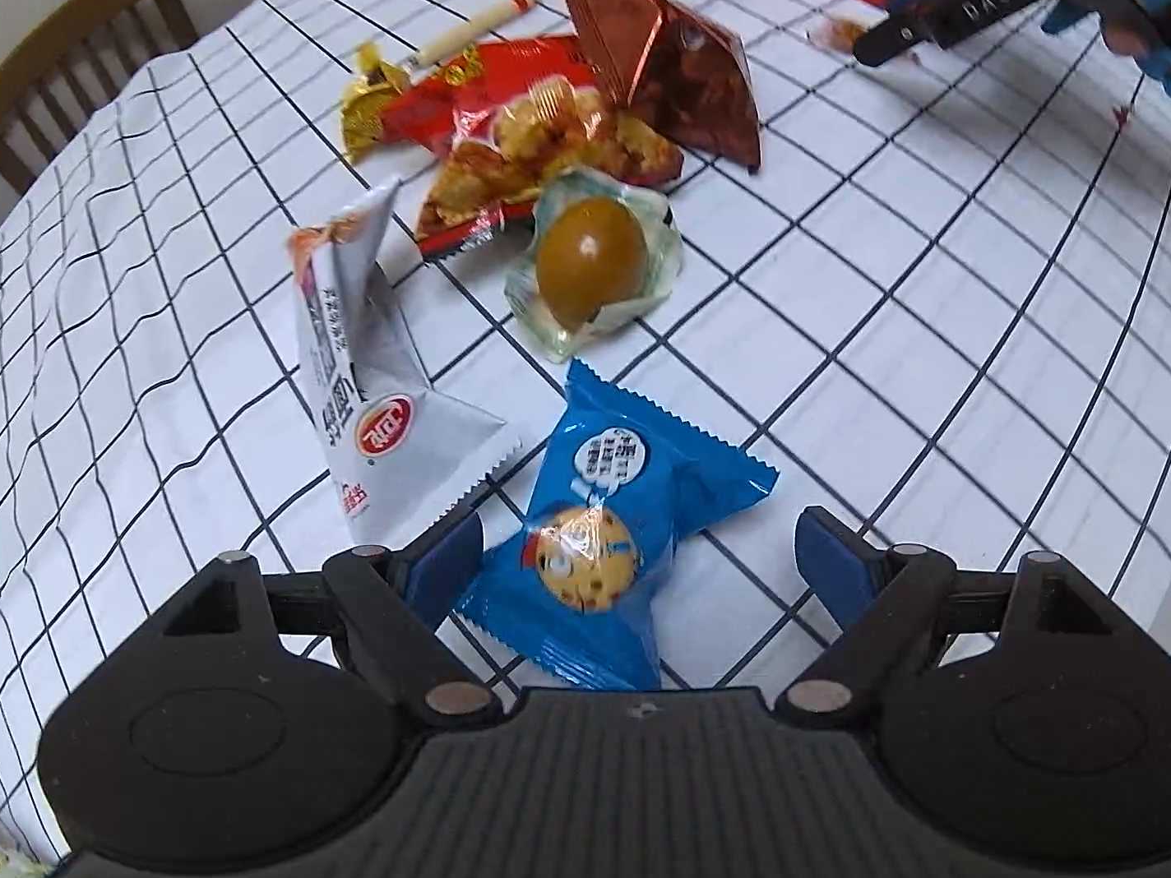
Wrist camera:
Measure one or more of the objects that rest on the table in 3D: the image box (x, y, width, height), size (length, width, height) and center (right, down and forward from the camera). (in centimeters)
white snack packet: [289, 183, 231, 365], [10.8, 6.1, 5.4], [-7.0, -2.4, 19.4] cm
brown egg in plastic: [535, 196, 113, 134], [4.0, 3.4, 3.1], [0.2, -5.8, 21.0] cm

